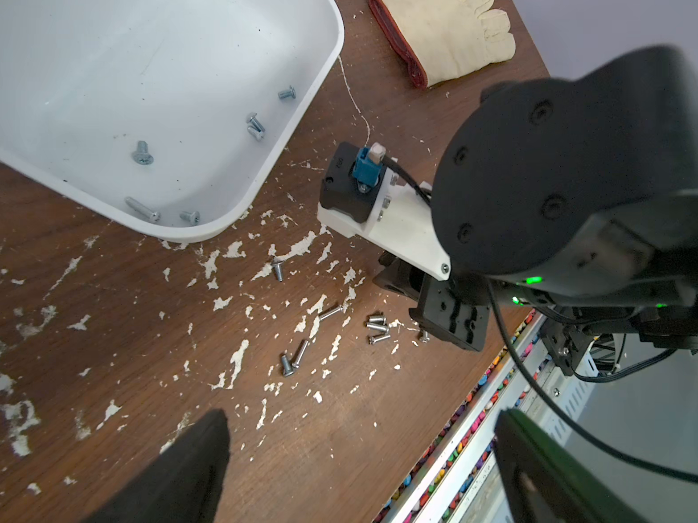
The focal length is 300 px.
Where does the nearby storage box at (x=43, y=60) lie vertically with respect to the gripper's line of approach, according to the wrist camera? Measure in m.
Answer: up: 0.107
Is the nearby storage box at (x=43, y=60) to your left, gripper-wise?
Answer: Yes.
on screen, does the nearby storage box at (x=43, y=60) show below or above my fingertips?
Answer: Above.
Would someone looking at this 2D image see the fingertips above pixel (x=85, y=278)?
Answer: No.
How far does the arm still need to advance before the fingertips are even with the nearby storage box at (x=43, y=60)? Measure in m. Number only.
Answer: 0.180
